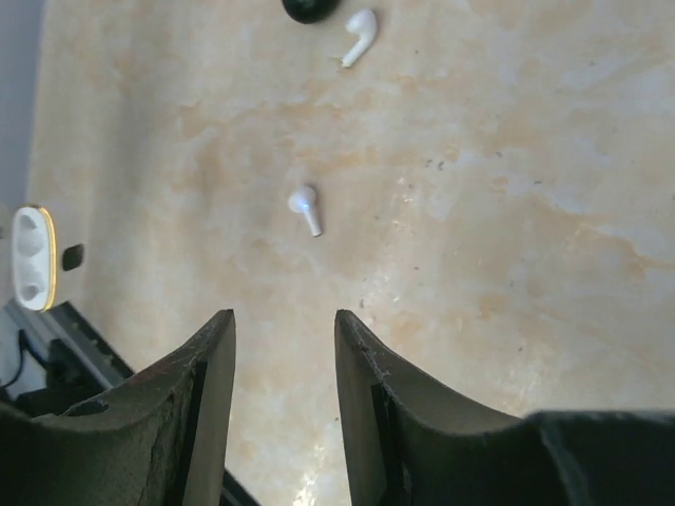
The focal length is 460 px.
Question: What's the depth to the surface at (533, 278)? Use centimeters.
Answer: 21.4

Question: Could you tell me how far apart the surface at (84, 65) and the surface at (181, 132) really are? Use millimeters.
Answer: 192

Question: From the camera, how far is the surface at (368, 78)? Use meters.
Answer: 0.259

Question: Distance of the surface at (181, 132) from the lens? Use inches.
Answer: 14.2

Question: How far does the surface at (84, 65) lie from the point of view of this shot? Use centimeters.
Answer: 45.3

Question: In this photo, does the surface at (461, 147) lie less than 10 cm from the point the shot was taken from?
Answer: No

